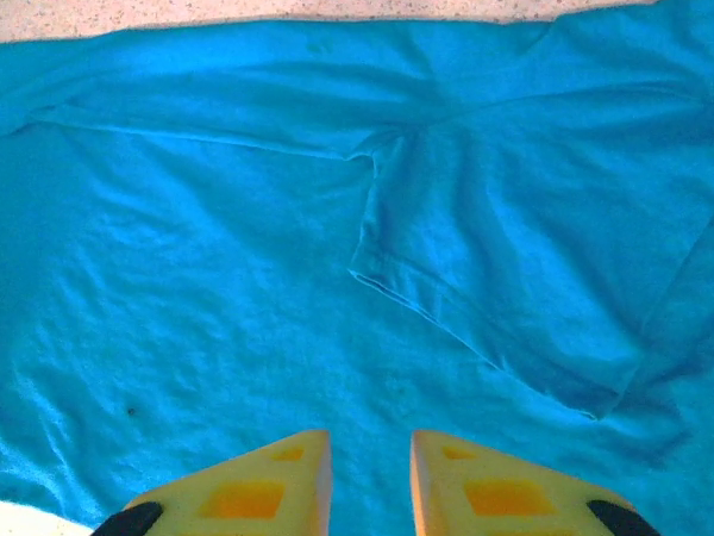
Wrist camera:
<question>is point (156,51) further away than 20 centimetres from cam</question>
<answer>Yes.</answer>
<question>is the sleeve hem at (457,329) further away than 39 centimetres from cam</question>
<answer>No.</answer>
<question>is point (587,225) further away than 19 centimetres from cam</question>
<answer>Yes.</answer>
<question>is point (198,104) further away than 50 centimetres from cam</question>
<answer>No.</answer>
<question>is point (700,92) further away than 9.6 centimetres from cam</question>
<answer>Yes.</answer>
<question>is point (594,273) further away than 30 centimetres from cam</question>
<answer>No.</answer>
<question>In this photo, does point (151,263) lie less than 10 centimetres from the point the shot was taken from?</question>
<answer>No.</answer>
